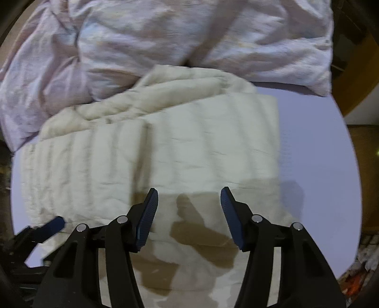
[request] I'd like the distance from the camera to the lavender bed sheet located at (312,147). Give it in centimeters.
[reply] 19.1 centimeters or so.
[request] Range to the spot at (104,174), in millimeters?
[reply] Approximately 188 millimeters.
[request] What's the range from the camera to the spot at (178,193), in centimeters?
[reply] 18.3 centimeters or so.
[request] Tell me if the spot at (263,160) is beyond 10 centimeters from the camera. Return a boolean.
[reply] True
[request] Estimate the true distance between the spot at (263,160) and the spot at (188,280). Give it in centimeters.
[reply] It's about 19.0 centimeters.
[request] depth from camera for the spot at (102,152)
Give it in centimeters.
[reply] Depth: 18.8 centimeters.
